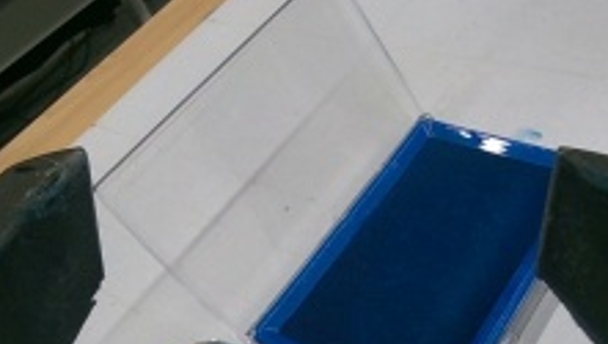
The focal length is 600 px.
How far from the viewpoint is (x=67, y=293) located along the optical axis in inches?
3.51

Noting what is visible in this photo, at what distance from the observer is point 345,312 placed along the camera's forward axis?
226 mm

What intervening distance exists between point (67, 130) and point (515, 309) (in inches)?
13.72

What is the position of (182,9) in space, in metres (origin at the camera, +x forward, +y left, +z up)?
(0.518, 0.103, 0.137)

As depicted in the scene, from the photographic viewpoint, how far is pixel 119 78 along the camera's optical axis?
1.538 ft

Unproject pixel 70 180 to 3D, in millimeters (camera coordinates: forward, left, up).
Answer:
(92, 36, -1)

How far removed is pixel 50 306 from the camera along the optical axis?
0.083 meters

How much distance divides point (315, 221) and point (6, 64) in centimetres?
163.3

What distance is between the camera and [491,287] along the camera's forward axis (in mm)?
216

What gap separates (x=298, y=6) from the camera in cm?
25.1

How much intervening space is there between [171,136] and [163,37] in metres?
0.299

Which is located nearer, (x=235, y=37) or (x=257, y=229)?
(x=257, y=229)

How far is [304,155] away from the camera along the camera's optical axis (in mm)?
271

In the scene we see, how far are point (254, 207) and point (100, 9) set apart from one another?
1823mm

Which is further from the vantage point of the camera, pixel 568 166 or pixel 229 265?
pixel 229 265

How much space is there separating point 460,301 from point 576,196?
12.9 centimetres

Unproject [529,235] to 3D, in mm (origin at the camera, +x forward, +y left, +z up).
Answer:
(227, -85, -24)

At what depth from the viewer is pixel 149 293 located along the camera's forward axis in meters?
0.284

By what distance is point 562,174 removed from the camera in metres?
0.098

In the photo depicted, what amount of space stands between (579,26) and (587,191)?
0.269 meters

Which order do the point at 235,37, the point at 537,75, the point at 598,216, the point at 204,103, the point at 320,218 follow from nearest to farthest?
the point at 598,216
the point at 204,103
the point at 320,218
the point at 537,75
the point at 235,37

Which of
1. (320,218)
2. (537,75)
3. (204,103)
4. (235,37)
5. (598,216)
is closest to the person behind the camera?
(598,216)

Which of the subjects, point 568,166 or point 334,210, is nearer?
point 568,166
